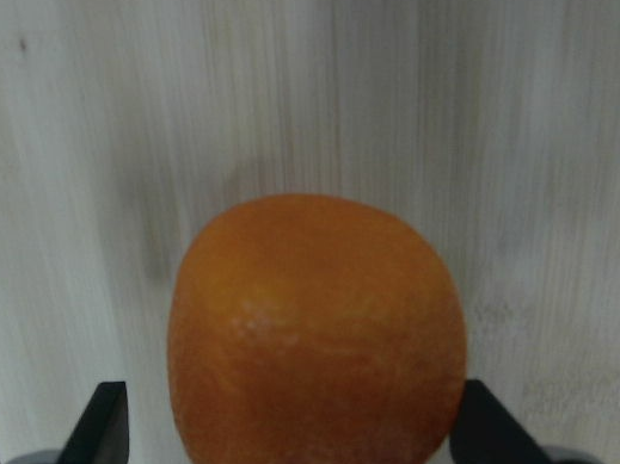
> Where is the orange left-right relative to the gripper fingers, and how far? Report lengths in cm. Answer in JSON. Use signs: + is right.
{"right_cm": 0.4}
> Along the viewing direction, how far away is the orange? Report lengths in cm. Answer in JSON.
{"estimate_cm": 11.2}
